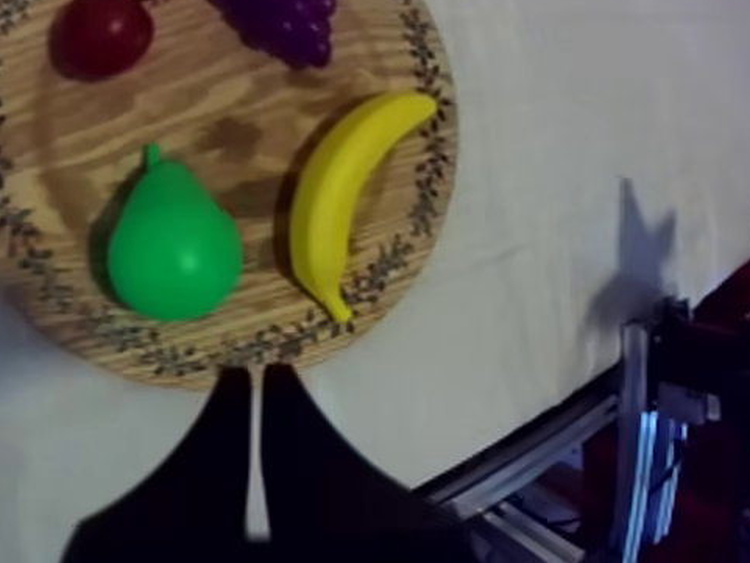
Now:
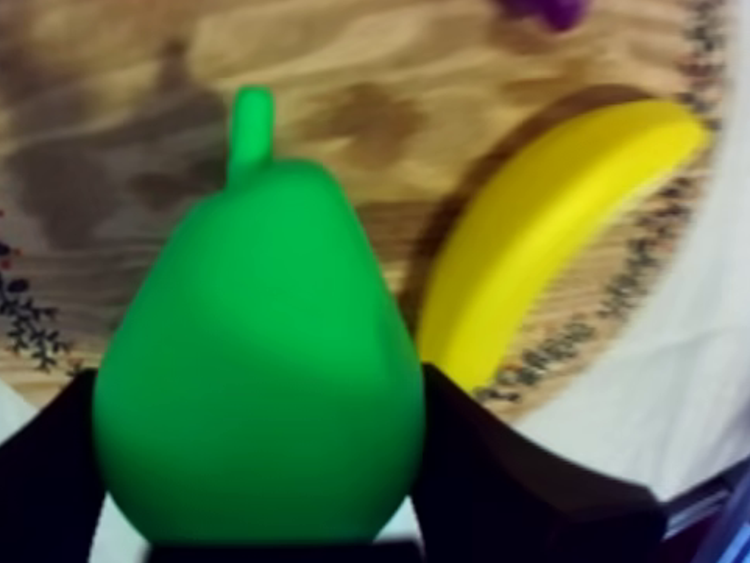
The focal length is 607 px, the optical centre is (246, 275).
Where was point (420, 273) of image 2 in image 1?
[282, 223]
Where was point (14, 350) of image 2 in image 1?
[44, 299]
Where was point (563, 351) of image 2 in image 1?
[398, 262]
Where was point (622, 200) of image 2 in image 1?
[383, 142]
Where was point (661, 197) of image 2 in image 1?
[428, 150]
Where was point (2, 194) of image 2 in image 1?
[35, 197]
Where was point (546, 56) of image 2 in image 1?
[325, 86]
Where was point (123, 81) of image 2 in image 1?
[98, 131]
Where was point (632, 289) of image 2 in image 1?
[429, 213]
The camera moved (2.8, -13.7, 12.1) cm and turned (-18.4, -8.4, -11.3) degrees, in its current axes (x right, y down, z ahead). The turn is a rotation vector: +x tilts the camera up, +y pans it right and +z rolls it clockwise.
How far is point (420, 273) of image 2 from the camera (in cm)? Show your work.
Match in image 1: (282, 223)
Lens distortion: small
Corrected for the turn = (282, 223) rotated by (18.4, 8.4, 11.3) degrees = (411, 30)
Disparity in y = 30 − 273 = -243 px
Pixels from centre = 30 − 275 = -245 px
Depth = (focal length × move down − pixels from centre × move ahead) / disparity = (607 × (-13.7) − (-245) × 12.1) / (-243) = (-8315.9 − (-2964.5)) / (-243) = -5351.4 / (-243) = 22.0 cm
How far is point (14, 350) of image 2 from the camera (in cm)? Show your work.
Match in image 1: (44, 299)
Lens distortion: too large to triangulate
Estimated depth ≈ 20.7 cm
